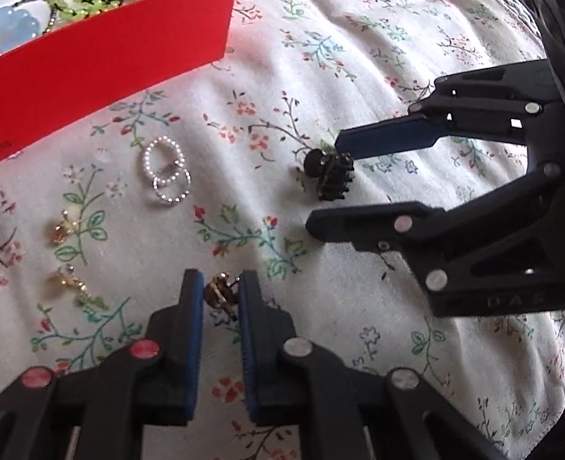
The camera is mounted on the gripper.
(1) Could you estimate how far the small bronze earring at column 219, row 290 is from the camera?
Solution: About 13.0cm.
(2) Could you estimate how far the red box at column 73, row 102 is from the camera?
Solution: About 13.6cm.
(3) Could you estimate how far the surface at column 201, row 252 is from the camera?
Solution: About 14.0cm.
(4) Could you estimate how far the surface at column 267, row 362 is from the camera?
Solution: About 8.1cm.
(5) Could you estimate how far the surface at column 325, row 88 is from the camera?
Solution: About 19.5cm.
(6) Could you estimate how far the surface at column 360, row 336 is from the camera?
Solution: About 14.4cm.
